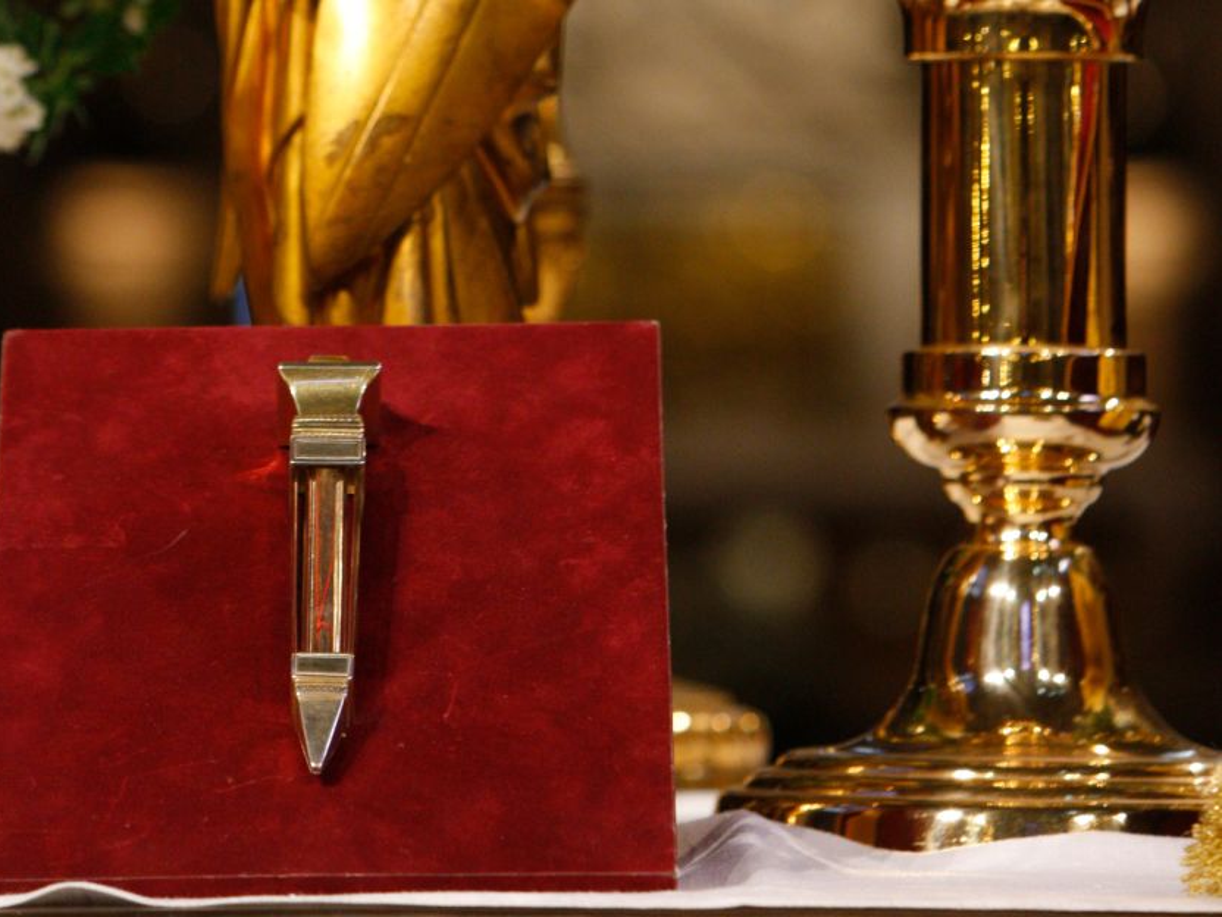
Tip to tip, the brass object near (328,537) measures about 13 centimetres.
